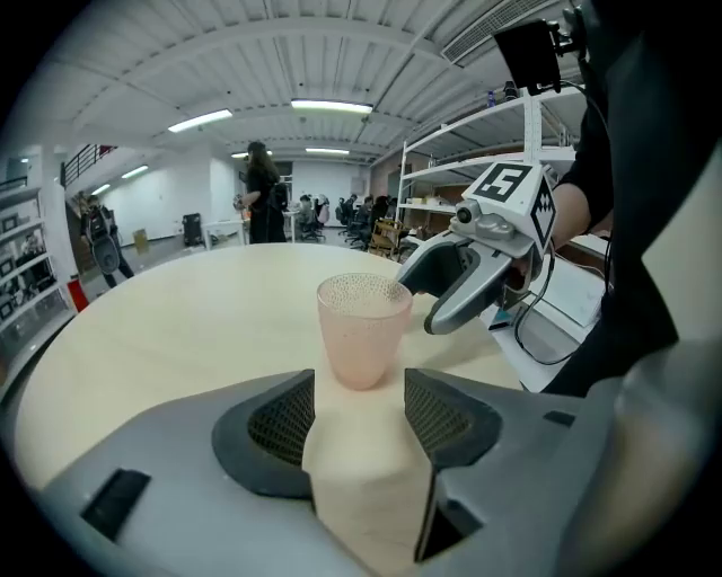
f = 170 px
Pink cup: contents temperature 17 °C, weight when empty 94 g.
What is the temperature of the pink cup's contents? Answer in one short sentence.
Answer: The contents of the pink cup are at 17 °C.
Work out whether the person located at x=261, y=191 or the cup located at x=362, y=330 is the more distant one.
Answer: the person
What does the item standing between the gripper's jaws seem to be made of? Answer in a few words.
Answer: Translucent plastic or glass
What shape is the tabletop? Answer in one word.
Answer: Round
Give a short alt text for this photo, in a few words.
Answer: Two grippers near a pink cup
